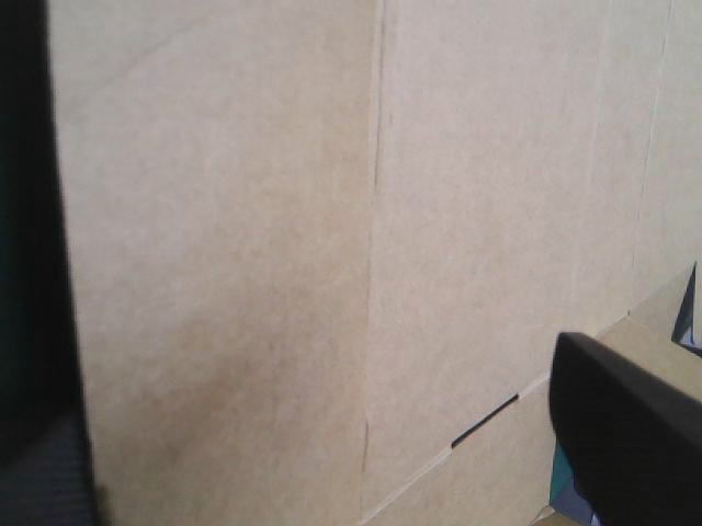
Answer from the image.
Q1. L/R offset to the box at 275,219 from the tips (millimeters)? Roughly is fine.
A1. 20 millimeters left

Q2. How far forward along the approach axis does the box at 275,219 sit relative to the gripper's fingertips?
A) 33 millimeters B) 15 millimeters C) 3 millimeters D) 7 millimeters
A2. A

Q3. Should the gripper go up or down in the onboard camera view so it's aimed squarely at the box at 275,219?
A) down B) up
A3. B

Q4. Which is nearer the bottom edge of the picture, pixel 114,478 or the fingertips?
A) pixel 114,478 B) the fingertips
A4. A

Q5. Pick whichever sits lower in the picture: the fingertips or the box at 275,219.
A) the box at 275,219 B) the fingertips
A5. B

